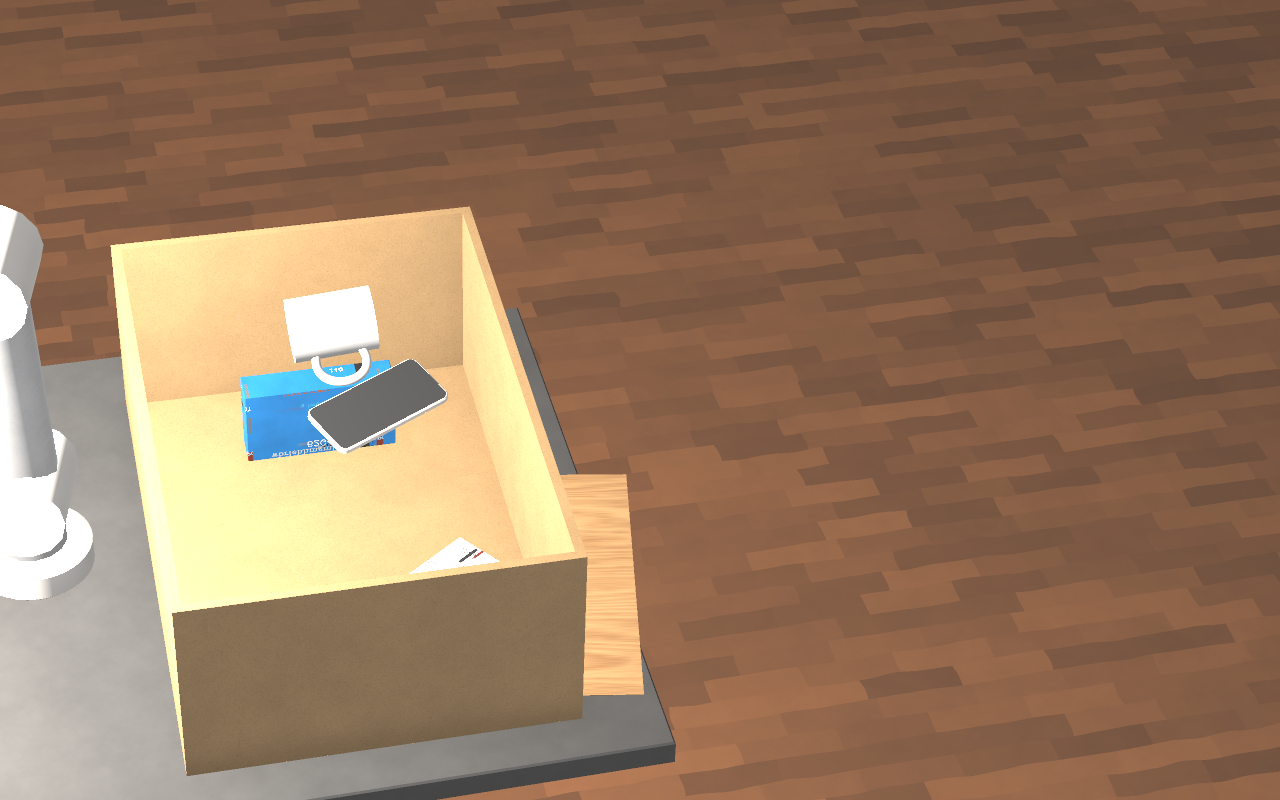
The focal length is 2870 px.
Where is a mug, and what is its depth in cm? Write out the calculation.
Location: (333, 329)
Edges: (326, 293), (342, 385)
Size in the image = sqrt((342 - 326)^2 + (385 - 293)^2) = 93 px
True size ≈ 10.2 cm
Distance = focal length * true size / size in the image = 2870 * 10.2 / 93 = 314.8 cm
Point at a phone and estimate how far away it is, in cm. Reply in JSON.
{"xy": [377, 406], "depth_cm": 313.8}
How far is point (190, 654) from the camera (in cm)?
273.3
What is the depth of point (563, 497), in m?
2.84
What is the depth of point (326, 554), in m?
3.09
